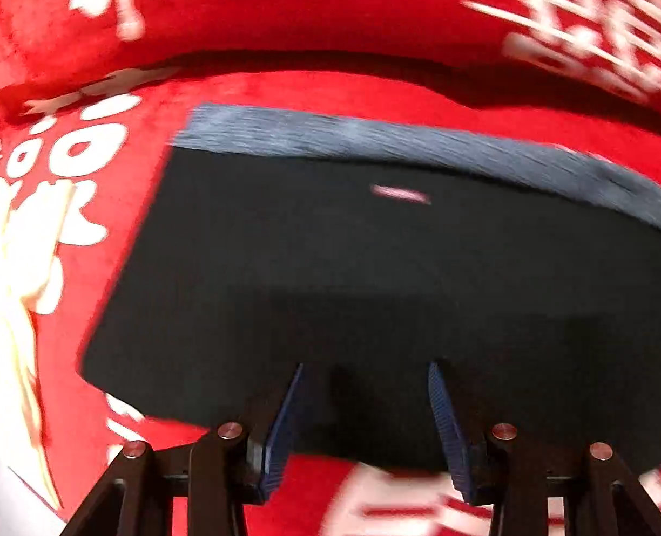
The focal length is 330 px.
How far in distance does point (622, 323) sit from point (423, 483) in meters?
0.154

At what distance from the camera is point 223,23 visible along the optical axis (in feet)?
0.729

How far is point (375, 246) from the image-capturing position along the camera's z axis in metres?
0.176

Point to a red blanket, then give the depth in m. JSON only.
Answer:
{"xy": [419, 6], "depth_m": 0.175}

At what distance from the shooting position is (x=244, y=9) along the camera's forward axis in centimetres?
20.8

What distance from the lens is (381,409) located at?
149 mm

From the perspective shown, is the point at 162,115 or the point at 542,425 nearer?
the point at 542,425

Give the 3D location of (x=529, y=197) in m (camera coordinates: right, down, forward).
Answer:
(0.125, -0.047, 0.181)

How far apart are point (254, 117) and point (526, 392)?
23.5cm

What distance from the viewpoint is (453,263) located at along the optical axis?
0.561 ft

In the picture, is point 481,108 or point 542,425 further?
point 481,108

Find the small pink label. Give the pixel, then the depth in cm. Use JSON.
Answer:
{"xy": [400, 194], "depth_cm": 18.7}

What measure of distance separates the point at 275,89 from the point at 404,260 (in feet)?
0.613

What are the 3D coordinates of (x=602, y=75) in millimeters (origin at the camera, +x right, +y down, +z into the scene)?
(208, -158, 161)

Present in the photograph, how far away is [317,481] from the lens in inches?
5.93

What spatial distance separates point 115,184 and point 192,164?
10.3 cm

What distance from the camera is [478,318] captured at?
16.0 cm

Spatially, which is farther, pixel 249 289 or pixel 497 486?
pixel 249 289

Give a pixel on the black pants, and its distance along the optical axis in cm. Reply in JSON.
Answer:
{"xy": [409, 291], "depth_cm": 16.7}

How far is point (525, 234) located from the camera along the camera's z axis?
17.3cm
